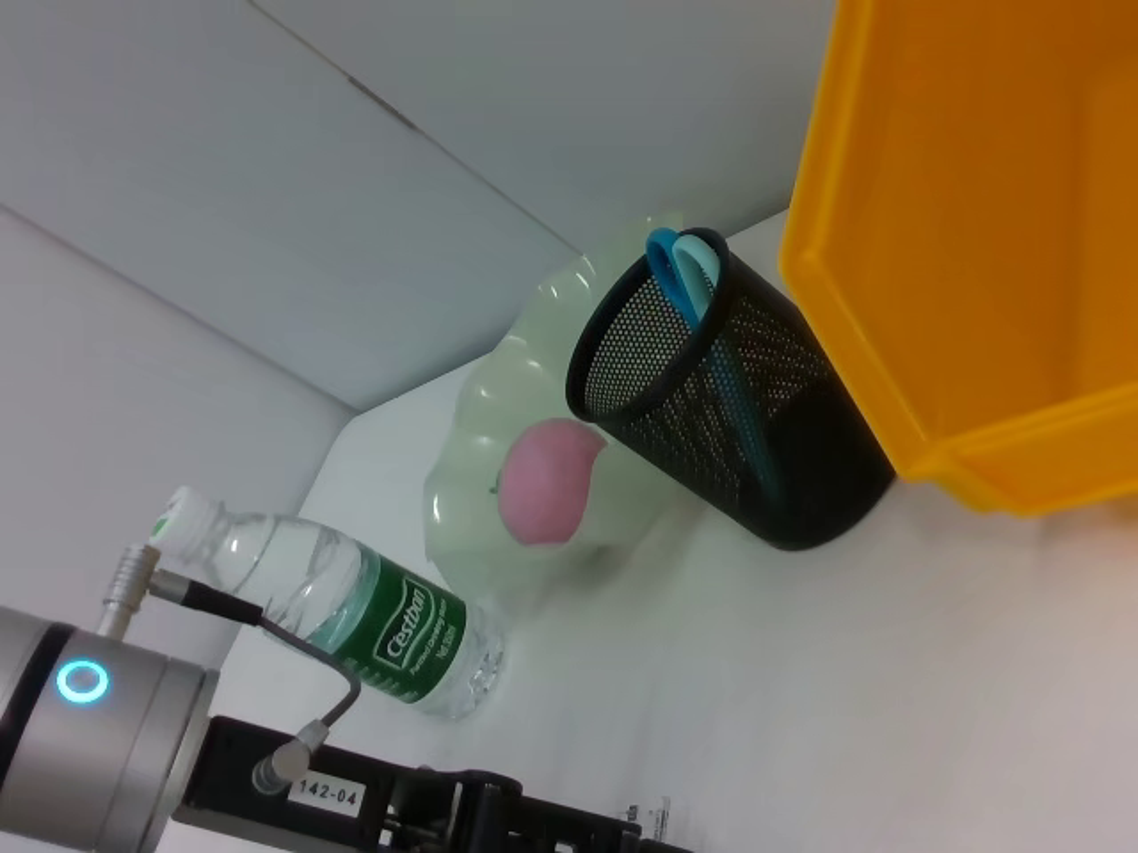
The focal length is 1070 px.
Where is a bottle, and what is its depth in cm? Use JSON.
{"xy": [424, 647], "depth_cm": 52.0}
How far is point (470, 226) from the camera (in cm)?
69.5
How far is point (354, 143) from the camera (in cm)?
65.8
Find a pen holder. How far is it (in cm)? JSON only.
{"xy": [733, 404], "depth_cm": 36.9}
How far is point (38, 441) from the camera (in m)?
0.874
